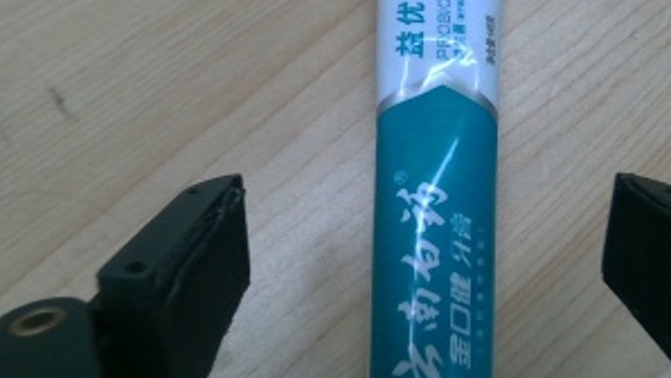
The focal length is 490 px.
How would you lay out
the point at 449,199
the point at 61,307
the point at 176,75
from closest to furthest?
1. the point at 61,307
2. the point at 449,199
3. the point at 176,75

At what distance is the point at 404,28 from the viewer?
0.460 feet

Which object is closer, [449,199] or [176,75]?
[449,199]

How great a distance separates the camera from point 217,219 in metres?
0.08

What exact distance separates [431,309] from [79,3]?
160 mm

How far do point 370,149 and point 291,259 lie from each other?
42 millimetres

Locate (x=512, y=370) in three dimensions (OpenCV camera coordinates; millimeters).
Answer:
(50, 51, 135)

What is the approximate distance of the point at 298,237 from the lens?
5.93 inches

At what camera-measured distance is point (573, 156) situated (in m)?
0.14

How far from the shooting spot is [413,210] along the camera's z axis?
124mm

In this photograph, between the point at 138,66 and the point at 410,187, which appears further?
the point at 138,66

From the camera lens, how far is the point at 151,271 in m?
0.07

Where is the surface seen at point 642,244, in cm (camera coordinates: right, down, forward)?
(5.4, 1.0, 8.2)

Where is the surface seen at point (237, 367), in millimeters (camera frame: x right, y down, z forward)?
(-28, 52, 146)

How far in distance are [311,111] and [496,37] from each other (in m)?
0.06

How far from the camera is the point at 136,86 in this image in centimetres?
16.8

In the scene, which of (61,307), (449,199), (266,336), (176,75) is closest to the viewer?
(61,307)

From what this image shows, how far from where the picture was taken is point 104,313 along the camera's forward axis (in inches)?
2.66

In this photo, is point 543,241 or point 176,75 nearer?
point 543,241

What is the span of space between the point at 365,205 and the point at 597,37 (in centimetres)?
9.3

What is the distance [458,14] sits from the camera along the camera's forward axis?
142mm

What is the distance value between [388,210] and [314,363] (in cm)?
5.1
